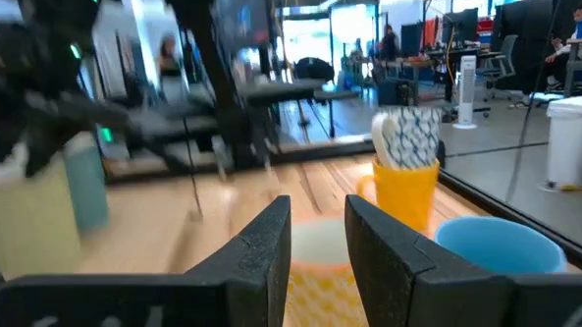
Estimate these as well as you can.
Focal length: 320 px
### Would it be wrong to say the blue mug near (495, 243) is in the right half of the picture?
no

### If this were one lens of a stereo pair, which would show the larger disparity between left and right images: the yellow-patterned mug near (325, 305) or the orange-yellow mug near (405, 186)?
the yellow-patterned mug

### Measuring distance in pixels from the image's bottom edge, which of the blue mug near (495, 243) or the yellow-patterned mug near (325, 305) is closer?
the yellow-patterned mug

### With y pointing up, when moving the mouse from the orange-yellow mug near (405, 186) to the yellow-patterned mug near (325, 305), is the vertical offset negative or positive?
negative

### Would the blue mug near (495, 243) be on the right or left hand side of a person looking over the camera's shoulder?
right

